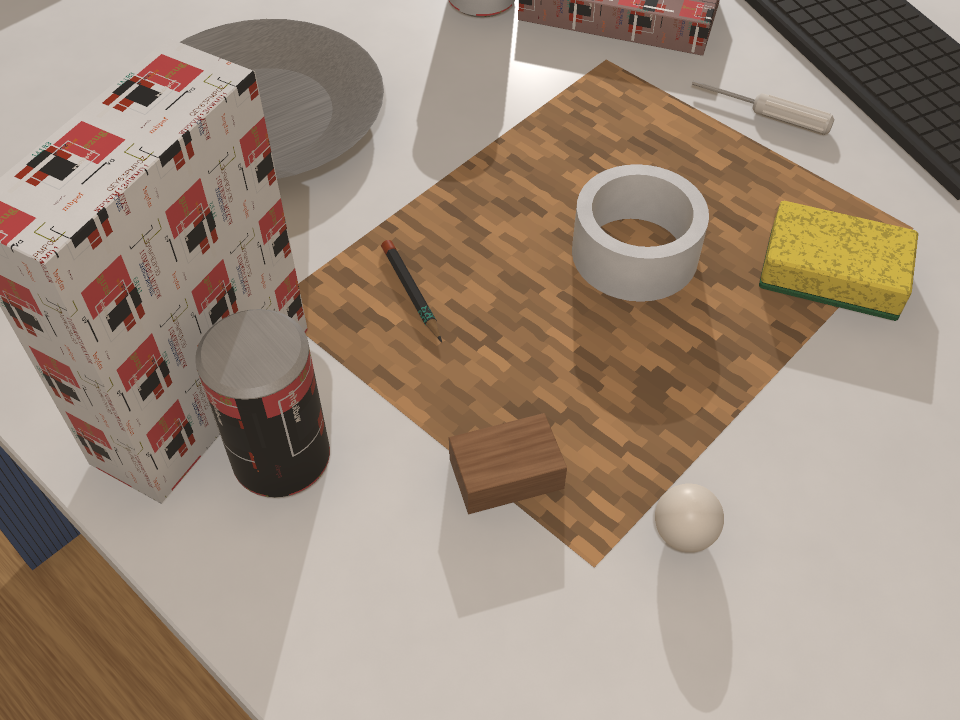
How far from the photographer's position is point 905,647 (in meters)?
0.630

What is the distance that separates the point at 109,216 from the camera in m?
0.527

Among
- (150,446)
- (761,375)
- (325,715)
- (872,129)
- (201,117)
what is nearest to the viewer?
(201,117)

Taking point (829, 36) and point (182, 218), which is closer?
point (182, 218)

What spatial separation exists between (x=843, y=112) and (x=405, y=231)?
0.409 m

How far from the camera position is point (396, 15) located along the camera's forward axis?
3.309 ft

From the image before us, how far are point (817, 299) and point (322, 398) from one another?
377 millimetres

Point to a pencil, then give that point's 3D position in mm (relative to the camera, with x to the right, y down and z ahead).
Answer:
(411, 287), at (-52, -55, 788)

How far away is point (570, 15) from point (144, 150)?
1.807ft

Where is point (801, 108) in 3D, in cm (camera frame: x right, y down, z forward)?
(27.7, -21.7, 90.1)

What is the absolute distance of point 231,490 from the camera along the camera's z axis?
69.3 cm

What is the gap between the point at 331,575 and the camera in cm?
65.7

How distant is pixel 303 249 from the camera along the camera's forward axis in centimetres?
82.4

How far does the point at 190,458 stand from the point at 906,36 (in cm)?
74.4

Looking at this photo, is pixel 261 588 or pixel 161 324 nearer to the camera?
pixel 161 324

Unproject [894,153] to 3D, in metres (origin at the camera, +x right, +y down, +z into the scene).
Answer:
(0.354, -0.176, 0.894)

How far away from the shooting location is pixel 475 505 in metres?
0.675

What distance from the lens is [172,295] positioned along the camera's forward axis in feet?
1.978
